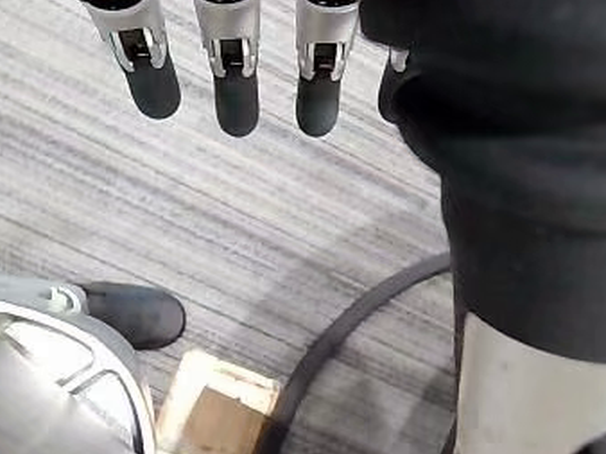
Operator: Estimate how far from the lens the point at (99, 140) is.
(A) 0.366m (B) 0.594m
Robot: B
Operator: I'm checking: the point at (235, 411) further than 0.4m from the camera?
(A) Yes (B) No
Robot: A
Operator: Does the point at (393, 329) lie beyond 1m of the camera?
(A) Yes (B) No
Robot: B
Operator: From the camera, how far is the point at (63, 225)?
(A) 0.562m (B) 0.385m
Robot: A
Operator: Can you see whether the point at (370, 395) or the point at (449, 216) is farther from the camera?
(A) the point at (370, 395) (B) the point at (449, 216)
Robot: A
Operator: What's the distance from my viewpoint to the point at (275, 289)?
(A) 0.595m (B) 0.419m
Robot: A
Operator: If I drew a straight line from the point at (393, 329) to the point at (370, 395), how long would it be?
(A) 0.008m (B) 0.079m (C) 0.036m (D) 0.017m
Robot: B
